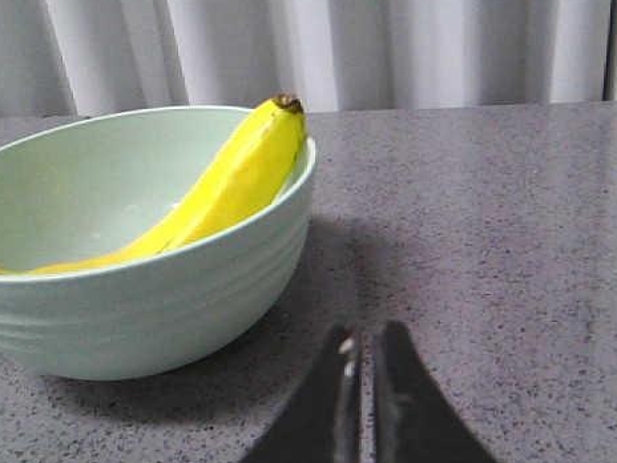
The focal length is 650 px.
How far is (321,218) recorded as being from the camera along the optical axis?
18.60 inches

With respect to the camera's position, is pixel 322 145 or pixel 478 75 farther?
pixel 478 75

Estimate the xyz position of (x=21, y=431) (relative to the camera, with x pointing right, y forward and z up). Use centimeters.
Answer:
(-13.1, 32.0, -9.1)

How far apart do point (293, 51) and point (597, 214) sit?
374 mm

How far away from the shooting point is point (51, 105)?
77.6 cm

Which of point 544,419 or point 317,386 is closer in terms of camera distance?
point 317,386

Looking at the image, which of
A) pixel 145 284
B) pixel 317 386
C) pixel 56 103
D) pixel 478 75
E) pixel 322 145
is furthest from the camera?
pixel 56 103

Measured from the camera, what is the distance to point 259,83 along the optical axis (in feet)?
2.332

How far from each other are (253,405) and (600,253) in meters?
0.228

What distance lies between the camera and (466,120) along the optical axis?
61.7 centimetres

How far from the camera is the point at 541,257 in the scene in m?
0.394

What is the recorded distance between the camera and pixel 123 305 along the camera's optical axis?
0.880ft

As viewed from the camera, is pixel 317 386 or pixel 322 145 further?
pixel 322 145

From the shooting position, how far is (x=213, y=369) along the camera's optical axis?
1.120 feet

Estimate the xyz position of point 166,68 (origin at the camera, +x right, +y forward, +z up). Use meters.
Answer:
(-0.156, 0.727, 0.180)

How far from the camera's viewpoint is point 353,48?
665 mm

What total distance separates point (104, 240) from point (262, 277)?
162mm

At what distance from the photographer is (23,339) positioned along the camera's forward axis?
286 mm

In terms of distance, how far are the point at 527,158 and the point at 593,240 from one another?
135 mm

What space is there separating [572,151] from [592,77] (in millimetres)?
142

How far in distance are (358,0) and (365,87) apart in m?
0.090

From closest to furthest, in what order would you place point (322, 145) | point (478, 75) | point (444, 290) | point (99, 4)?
point (444, 290)
point (322, 145)
point (478, 75)
point (99, 4)

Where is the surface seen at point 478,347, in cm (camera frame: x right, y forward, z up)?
(8.6, 33.0, -5.9)
